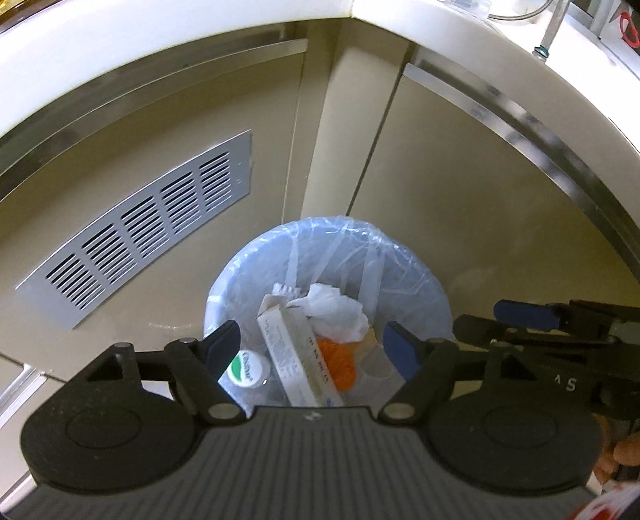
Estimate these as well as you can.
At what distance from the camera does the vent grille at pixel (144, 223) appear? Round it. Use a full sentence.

In camera coordinates, the vent grille at pixel (144, 223) has a depth of 21cm.

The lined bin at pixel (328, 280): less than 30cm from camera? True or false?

false

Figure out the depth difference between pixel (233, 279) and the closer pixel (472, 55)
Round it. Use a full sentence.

Behind pixel (472, 55), at a greater camera distance, sits pixel (233, 279), by 13cm.

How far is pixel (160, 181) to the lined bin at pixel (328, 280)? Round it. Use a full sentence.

From pixel (160, 181) to the lined bin at pixel (328, 280) it is 24cm.

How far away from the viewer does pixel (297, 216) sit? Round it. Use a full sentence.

Pixel (297, 216) sits 45cm from the camera.

